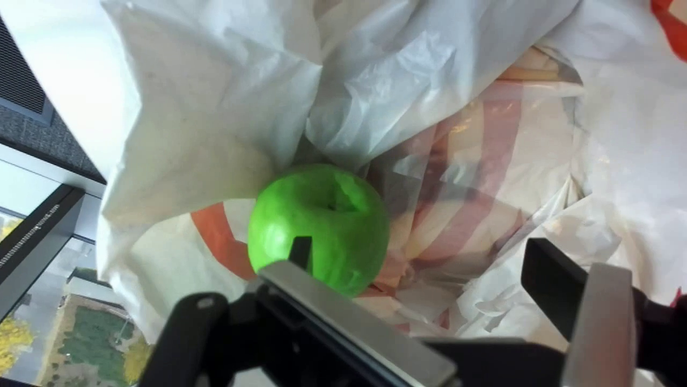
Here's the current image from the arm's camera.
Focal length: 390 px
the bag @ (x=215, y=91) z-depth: 16.6cm
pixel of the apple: (x=313, y=220)
